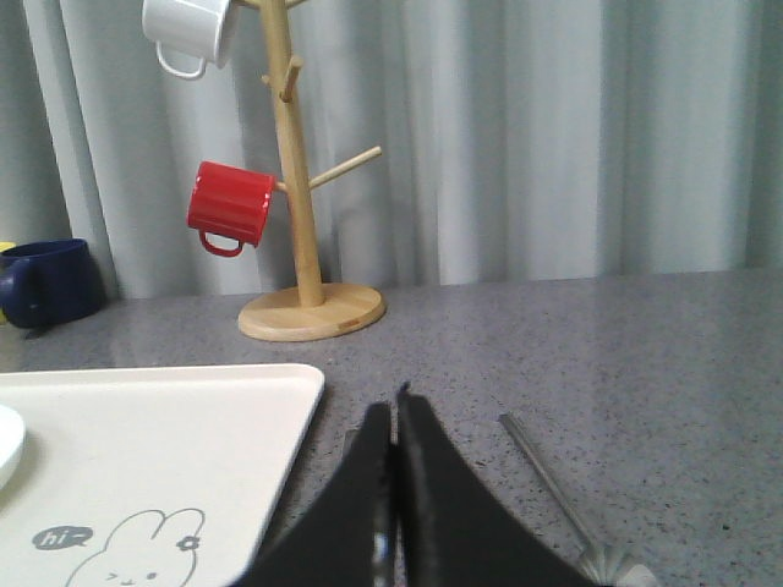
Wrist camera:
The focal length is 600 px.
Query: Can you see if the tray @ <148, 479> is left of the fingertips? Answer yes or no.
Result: Yes
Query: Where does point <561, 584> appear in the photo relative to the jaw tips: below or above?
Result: In the photo, point <561, 584> is below the jaw tips.
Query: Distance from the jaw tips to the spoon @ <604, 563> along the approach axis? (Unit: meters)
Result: Around 0.115 meters forward.
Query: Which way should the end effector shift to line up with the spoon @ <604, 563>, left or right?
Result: Hmm, right.
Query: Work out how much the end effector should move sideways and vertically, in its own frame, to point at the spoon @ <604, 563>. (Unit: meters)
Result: Go 0.094 meters right and 0.145 meters down.
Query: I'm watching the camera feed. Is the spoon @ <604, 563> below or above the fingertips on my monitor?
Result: In the image, the spoon @ <604, 563> is below the fingertips.
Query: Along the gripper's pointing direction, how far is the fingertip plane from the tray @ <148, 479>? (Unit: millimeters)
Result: Roughly 199 millimeters ahead of the tips.
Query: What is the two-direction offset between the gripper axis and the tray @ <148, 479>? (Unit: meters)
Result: Move 0.148 meters left and 0.169 meters down.
